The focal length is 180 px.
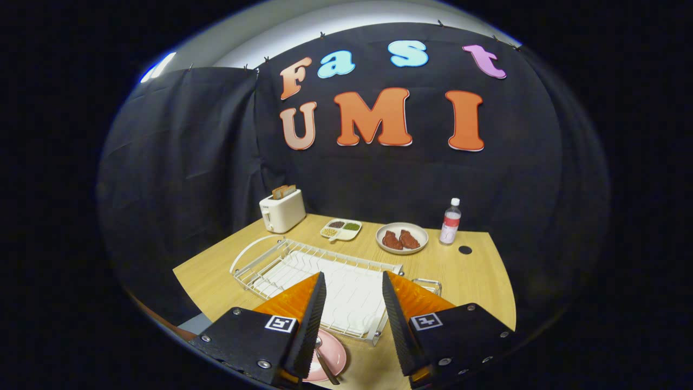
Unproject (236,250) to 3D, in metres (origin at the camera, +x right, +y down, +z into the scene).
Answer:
(-0.466, 0.229, 0.591)

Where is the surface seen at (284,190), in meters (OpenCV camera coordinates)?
(-0.294, -0.057, 0.747)

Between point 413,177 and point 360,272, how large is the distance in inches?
18.84

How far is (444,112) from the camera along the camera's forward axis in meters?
0.537

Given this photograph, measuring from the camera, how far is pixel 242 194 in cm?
103.4

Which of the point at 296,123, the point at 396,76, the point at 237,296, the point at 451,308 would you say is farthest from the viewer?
the point at 296,123

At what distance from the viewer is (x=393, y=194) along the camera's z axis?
0.769 m

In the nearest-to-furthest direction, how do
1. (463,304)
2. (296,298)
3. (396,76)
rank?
(296,298), (463,304), (396,76)

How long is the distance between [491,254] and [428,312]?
0.606 m

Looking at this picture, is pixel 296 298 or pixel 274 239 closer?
pixel 296 298

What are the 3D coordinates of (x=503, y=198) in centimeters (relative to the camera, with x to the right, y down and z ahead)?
(63.3, -1.5, 53.3)

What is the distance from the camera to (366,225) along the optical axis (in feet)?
2.496

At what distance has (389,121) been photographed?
2.132 ft

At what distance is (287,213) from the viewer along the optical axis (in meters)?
0.733

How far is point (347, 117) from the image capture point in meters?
0.727

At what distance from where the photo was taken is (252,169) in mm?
1040

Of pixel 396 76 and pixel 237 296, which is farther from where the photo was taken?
pixel 396 76

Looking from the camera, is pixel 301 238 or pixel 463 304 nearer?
pixel 463 304

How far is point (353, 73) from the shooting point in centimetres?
62.3

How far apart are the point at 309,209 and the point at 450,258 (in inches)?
32.90

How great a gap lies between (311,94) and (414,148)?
62.7cm

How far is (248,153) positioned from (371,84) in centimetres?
89.7

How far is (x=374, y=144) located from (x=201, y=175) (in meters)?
1.005
